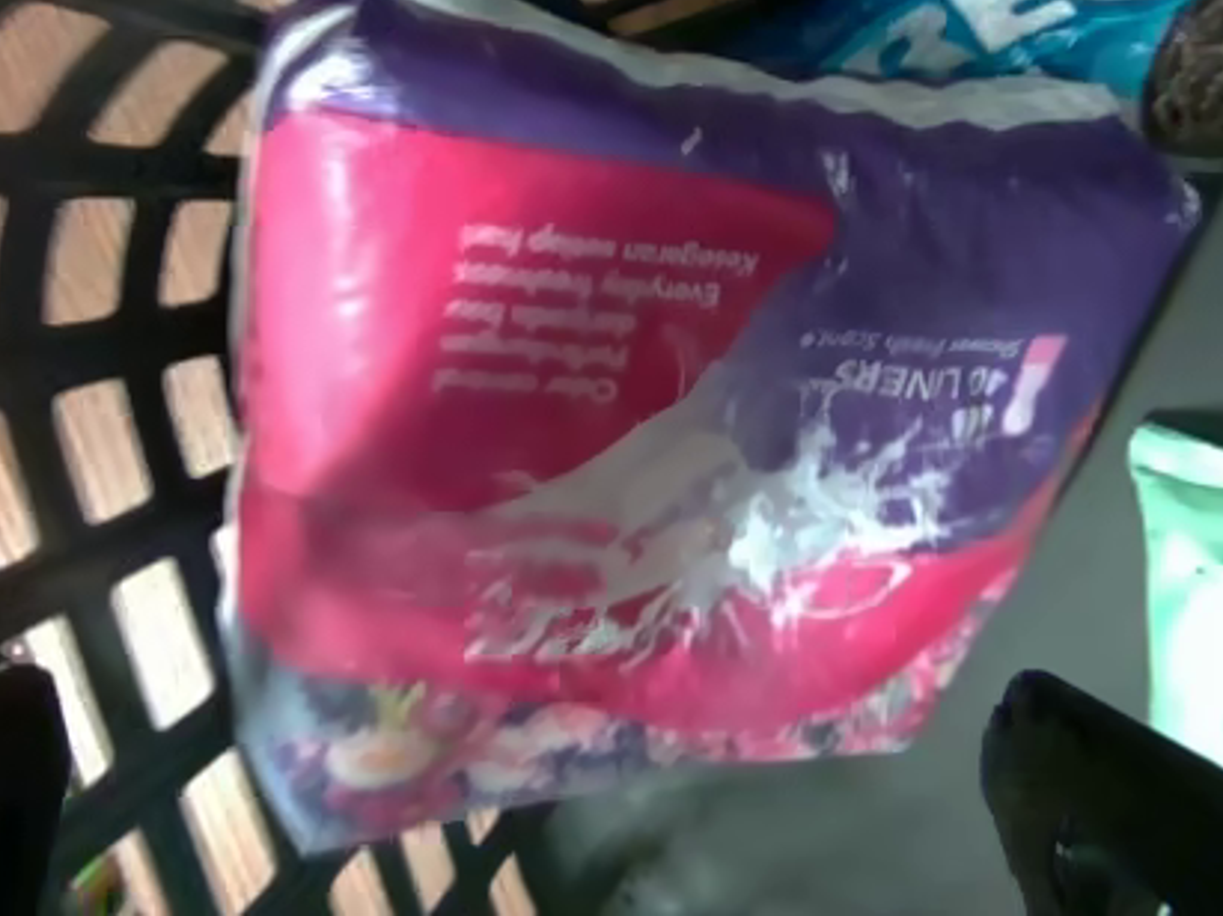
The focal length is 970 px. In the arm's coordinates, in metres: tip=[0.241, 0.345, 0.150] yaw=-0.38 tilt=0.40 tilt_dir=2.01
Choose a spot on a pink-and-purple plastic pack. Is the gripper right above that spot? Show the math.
Pink-and-purple plastic pack: at (691, 411)
Spot straight below the gripper: (607, 565)
Gap right in the image ≈ 0.010 m
Gap up in the image ≈ 0.022 m
Image right, in the arm's axes = (cos(yaw), sin(yaw)) = (cos(-0.38), sin(-0.38)) = (0.929, -0.371)
Image up, in the arm's axes = (-sin(yaw), cos(yaw)) = (0.371, 0.929)
Move = gap right × image right + gap up × image up = 0.010 × (0.929, -0.371) + 0.022 × (0.371, 0.929) = (0.017, 0.017) m
New position = tip + move = (0.241, 0.345) + (0.017, 0.017) = (0.258, 0.362) m
Length of the move = √(0.017² + 0.017²) = 0.024 m
Lined up (within 0.02 m)? 0.024 ≥ 0.02, so no
